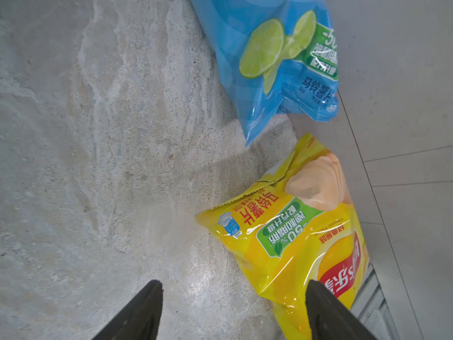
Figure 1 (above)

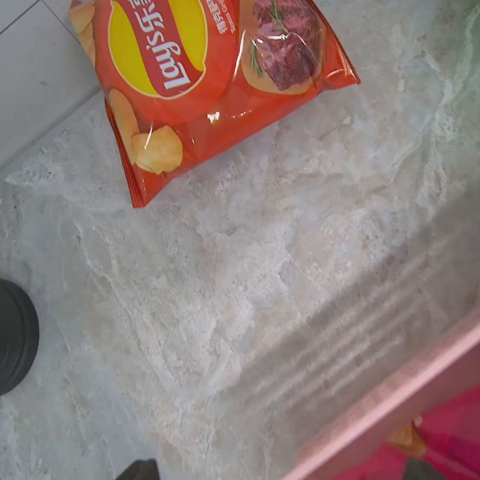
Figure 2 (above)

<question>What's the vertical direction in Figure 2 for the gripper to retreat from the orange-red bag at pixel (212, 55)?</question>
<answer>Down.</answer>
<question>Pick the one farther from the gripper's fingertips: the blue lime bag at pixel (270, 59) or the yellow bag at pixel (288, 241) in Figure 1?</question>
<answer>The blue lime bag.</answer>
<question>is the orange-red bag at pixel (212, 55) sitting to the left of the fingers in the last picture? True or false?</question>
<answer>True.</answer>
